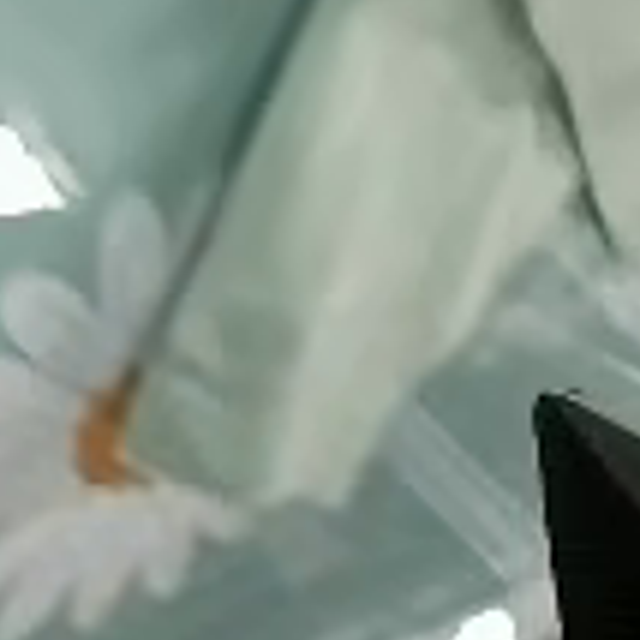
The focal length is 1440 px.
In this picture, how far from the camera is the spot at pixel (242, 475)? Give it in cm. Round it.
31 centimeters.
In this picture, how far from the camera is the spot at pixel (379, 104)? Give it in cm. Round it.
27 centimeters.
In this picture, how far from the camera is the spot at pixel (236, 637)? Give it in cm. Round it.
35 centimeters.
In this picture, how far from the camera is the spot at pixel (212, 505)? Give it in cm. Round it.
31 centimeters.
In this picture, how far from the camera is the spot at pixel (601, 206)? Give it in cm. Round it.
34 centimeters.
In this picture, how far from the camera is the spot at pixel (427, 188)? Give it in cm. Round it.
30 centimeters.
